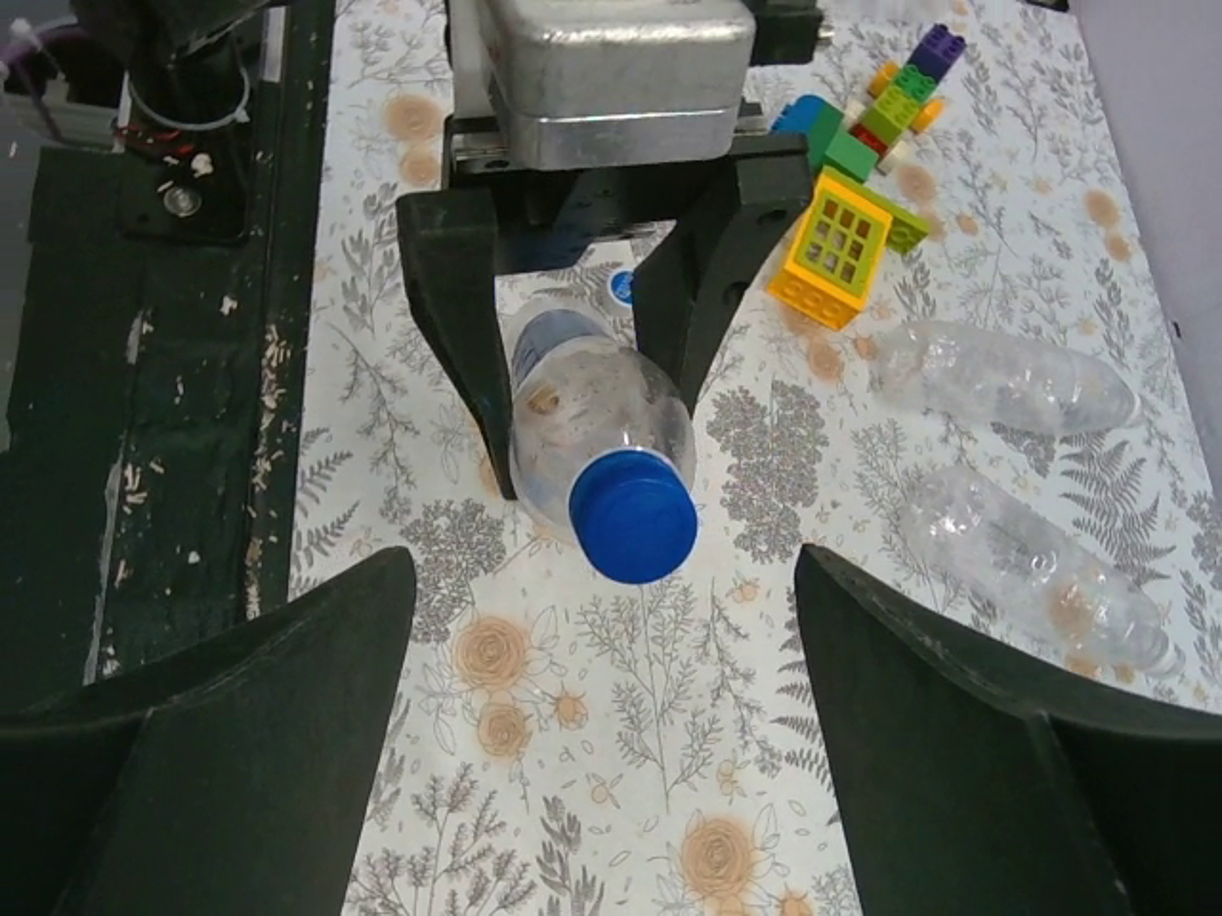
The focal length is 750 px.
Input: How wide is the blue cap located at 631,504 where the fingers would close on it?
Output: 0.03 metres
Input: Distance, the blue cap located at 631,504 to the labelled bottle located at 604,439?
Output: 0.03 metres
